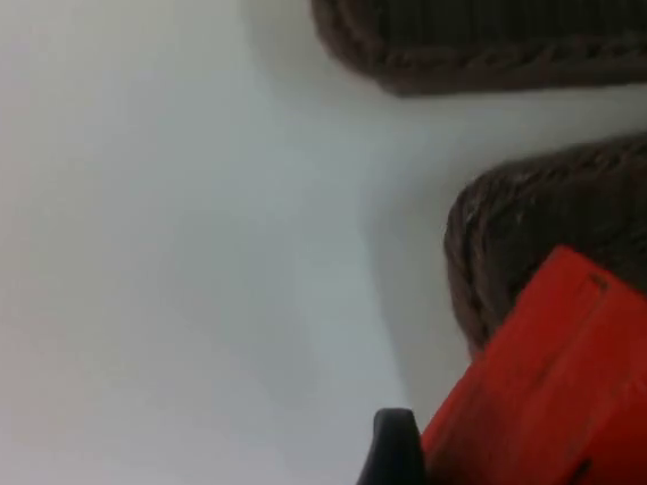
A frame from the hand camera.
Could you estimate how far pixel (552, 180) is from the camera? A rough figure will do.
29 centimeters

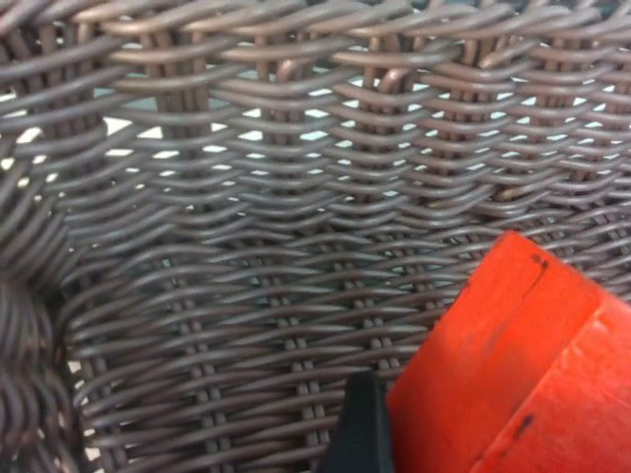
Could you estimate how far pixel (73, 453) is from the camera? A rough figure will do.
13 centimeters

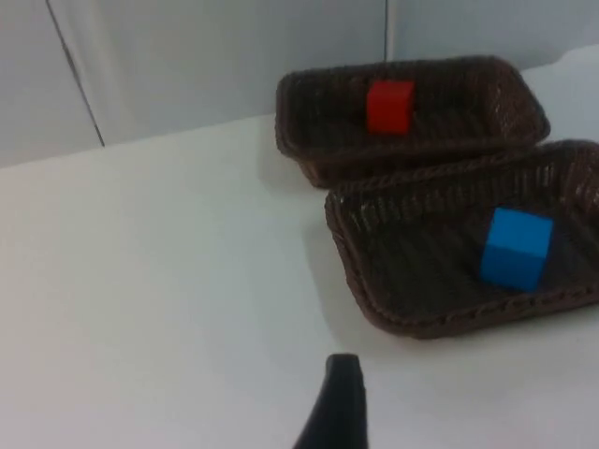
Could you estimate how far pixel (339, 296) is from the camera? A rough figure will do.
55 centimeters

